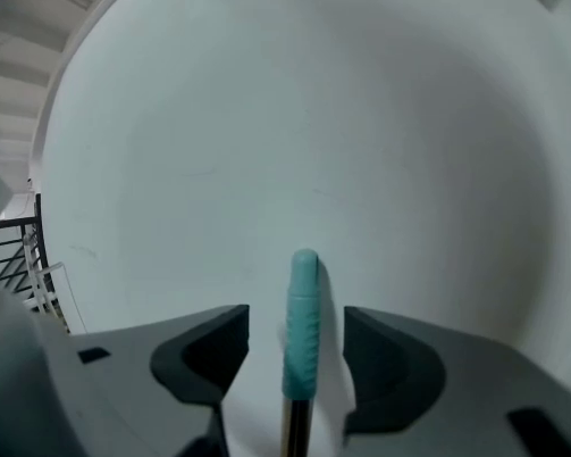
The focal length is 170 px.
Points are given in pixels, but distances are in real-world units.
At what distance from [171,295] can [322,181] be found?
193mm

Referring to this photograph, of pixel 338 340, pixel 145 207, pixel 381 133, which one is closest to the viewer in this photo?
pixel 381 133

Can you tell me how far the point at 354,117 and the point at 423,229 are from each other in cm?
9.2

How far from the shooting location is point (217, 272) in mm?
144

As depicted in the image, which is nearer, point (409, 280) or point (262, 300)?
point (409, 280)

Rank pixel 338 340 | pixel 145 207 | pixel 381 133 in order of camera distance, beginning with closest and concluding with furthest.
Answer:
pixel 381 133
pixel 338 340
pixel 145 207

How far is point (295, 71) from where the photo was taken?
0.10 meters

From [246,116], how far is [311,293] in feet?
0.47

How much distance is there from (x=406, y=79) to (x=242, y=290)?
21.4 cm

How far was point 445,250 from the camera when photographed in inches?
3.71

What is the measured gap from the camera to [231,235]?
0.14 metres

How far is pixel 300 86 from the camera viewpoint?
106 mm

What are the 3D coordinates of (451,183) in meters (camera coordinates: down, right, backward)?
(-0.030, 0.116, -0.088)

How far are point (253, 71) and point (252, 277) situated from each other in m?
0.17

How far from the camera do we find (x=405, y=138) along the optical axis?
93mm

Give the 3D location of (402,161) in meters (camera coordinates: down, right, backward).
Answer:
(-0.044, 0.079, -0.096)

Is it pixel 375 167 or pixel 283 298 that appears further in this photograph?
pixel 283 298

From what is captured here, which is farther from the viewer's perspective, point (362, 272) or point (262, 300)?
point (262, 300)

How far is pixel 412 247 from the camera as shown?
0.331 ft

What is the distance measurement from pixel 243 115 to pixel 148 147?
127mm

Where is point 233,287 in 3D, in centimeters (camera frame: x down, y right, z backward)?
(5.0, -4.5, -14.2)

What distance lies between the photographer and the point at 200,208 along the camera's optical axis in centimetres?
14.1

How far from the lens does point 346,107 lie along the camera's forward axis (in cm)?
10.0
